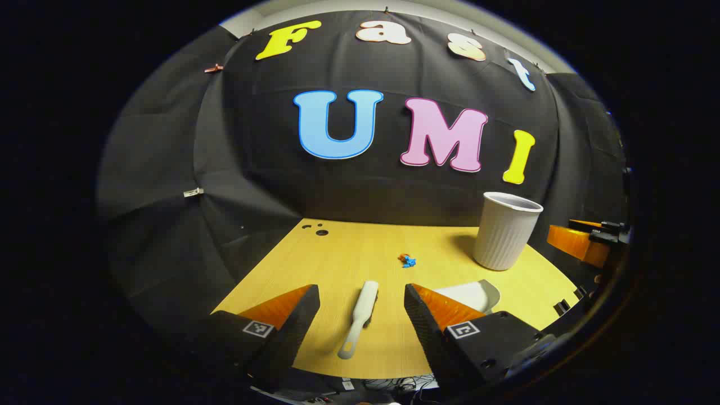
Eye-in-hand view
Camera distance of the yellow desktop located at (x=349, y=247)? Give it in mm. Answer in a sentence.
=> The camera is separated from the yellow desktop located at (x=349, y=247) by 586 mm.
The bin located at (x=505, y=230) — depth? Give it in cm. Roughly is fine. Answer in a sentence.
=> The depth of the bin located at (x=505, y=230) is 36 cm.
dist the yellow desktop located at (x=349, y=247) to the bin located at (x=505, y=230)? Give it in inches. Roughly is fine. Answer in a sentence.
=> The segment joining the yellow desktop located at (x=349, y=247) and the bin located at (x=505, y=230) has a length of 19 in.
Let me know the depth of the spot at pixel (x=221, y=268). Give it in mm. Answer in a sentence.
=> The range from the camera to the spot at pixel (x=221, y=268) is 585 mm.
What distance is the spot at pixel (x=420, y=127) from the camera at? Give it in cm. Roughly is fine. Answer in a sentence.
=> The estimated depth of the spot at pixel (x=420, y=127) from the camera is 53 cm.
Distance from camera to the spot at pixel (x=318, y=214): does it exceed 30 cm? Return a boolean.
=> True
